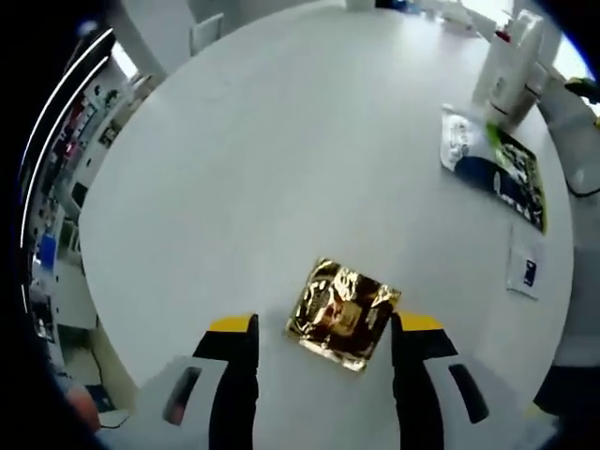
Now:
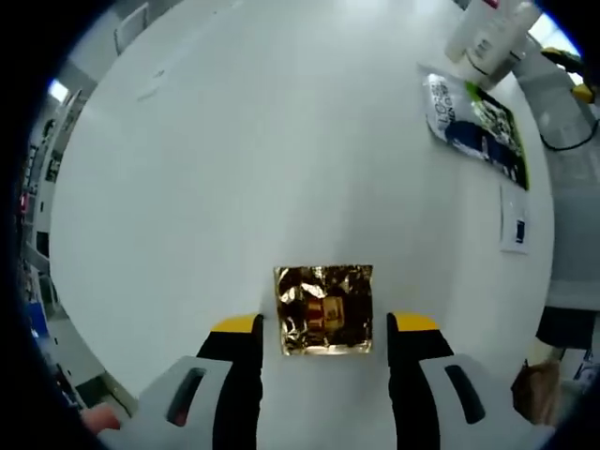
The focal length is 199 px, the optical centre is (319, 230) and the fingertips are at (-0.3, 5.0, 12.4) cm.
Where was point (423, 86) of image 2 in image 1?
[442, 125]
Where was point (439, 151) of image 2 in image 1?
[449, 183]
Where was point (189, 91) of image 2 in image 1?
[250, 105]
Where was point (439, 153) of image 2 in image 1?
[449, 185]
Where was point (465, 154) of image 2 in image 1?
[475, 187]
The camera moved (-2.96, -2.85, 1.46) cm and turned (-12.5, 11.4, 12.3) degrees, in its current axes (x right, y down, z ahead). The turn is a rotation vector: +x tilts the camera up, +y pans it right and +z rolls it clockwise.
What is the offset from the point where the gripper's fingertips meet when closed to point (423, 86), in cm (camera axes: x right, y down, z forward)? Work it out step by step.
Match in image 1: (442, 125)
Lens distortion: too large to triangulate
Depth ≈ 13.5 cm
Right of the camera ≈ 10.0 cm
Down from the camera ≈ -13.9 cm
Offset = (right, down, depth) − fingertips = (10.0, -13.9, 13.5) − (-0.3, 5.0, 12.4) = (10.3, -18.9, 1.1) cm
Between the fingers? no
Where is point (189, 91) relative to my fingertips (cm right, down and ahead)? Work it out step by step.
Match in image 1: (250, 105)
Lens distortion: too large to triangulate
Depth ≈ 13.4 cm
Right of the camera ≈ -13.5 cm
Down from the camera ≈ -14.4 cm
Offset = (right, down, depth) − fingertips = (-13.5, -14.4, 13.4) − (-0.3, 5.0, 12.4) = (-13.2, -19.4, 1.0) cm
Between the fingers? no
